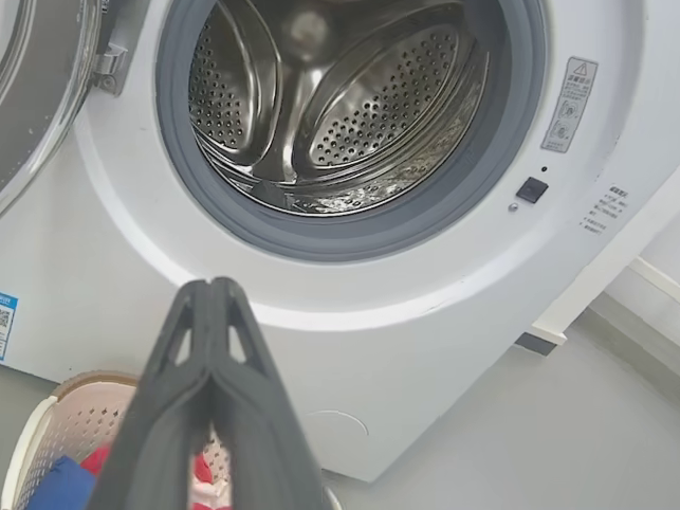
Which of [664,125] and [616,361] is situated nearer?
[664,125]

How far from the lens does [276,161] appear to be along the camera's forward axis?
0.874 metres

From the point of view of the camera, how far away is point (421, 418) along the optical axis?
693 mm

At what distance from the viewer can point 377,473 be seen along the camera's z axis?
0.753 m

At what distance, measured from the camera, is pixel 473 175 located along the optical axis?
54.0cm

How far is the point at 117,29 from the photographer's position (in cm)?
41.5

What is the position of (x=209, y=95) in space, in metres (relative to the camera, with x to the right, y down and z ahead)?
(-0.210, -0.260, 0.816)

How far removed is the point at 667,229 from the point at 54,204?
1856mm

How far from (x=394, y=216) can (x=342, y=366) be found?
191 mm

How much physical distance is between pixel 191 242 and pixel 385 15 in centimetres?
44.6

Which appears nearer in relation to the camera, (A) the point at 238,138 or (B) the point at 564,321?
(A) the point at 238,138

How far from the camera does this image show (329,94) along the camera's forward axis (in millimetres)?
832

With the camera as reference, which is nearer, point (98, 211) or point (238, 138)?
point (98, 211)

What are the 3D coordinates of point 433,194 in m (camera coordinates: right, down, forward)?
(0.092, -0.063, 0.559)

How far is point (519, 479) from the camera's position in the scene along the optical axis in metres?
0.999

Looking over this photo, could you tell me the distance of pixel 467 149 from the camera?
0.539 m

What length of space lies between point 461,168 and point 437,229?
0.214 feet

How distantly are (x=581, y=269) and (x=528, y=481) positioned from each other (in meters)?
0.588

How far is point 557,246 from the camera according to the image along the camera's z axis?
569 mm

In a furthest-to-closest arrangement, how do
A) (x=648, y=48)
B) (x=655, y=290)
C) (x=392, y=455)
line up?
(x=655, y=290) → (x=392, y=455) → (x=648, y=48)

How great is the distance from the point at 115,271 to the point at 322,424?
1.100 ft

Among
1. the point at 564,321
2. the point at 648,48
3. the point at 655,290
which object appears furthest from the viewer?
the point at 655,290

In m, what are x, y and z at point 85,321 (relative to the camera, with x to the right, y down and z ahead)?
(-0.292, 0.076, 0.552)
